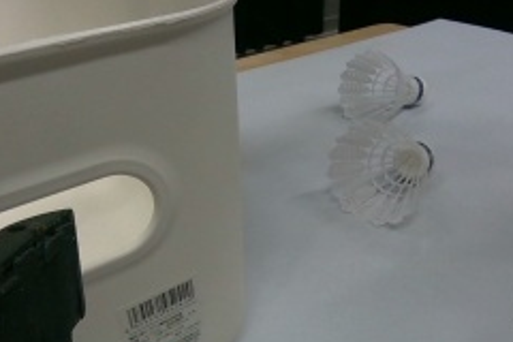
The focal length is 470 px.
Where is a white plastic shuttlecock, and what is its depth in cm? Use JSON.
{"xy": [379, 90], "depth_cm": 40.5}
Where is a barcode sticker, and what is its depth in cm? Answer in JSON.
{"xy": [161, 319], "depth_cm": 16.1}
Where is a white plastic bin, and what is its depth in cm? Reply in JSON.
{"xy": [75, 118], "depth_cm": 11.1}
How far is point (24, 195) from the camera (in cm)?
11.2
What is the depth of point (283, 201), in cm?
30.9
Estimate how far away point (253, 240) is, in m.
0.278
